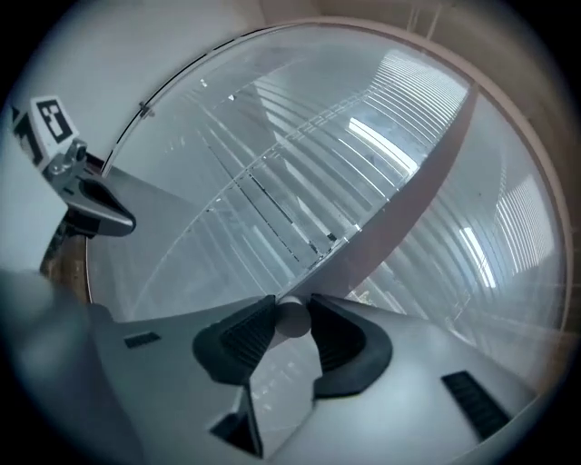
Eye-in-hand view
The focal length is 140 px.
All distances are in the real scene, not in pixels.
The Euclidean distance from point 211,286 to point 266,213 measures 12.5cm.
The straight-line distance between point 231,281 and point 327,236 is 13.0cm.
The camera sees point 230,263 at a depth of 16.6cm.
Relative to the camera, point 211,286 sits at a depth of 16.5cm.
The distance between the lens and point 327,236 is 14.9cm.
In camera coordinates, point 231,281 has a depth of 16.1cm.
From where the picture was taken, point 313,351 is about 13.0cm away.
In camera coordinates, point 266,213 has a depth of 16.7cm.
